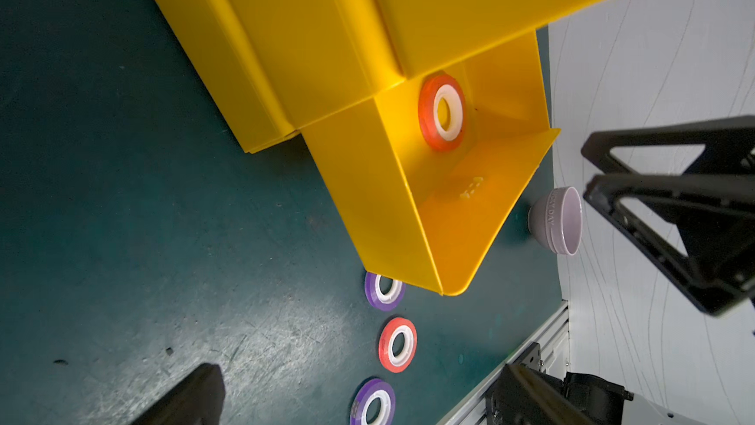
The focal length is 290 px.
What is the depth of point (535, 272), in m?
0.57
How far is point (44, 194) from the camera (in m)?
0.14
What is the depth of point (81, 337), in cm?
15.3
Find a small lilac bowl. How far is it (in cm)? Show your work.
Position in the image: (556, 218)
Edge pixels: (555, 188), (555, 253)
Apparent size = 253 − 188 = 65 px
Actual size ≈ 10.6 cm
Depth = focal length × actual size / apparent size = 290 × 10.6 / 65 = 47.3 cm
